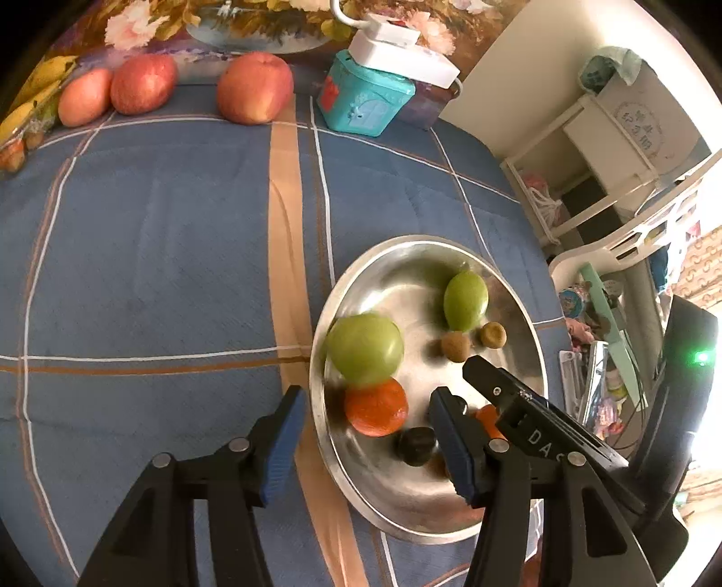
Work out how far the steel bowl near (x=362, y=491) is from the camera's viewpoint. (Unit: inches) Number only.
5.1

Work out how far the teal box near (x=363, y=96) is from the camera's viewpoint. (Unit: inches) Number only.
8.2

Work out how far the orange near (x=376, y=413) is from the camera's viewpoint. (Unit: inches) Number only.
5.7

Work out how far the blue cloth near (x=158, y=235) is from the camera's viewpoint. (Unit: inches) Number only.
5.4

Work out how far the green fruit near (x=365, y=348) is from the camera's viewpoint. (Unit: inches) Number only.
5.2

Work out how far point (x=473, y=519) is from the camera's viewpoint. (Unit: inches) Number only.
6.0

